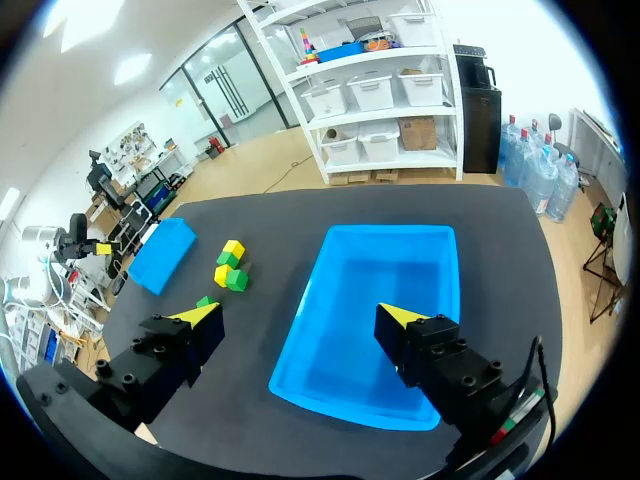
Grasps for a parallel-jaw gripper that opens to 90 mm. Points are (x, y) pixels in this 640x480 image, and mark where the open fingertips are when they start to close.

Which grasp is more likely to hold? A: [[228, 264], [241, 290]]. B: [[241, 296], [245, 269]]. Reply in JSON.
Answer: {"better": "B", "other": "finger_hits_object"}

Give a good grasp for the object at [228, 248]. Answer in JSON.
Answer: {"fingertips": [[243, 266], [244, 298]]}

